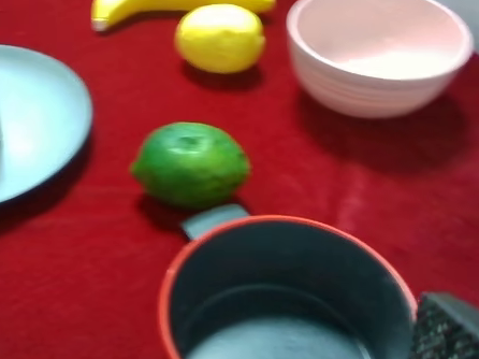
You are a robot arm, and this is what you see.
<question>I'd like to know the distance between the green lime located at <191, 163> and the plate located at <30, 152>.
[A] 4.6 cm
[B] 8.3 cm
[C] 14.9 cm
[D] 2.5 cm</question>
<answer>[C] 14.9 cm</answer>
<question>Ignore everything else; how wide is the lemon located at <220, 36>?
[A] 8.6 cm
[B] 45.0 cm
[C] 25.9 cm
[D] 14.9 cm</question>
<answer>[A] 8.6 cm</answer>
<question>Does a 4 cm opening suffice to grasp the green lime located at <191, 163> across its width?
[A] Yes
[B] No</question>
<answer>[B] No</answer>
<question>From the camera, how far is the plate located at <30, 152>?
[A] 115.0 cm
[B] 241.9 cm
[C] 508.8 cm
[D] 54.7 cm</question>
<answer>[D] 54.7 cm</answer>
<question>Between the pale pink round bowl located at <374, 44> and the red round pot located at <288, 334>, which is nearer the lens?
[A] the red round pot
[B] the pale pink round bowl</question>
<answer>[A] the red round pot</answer>
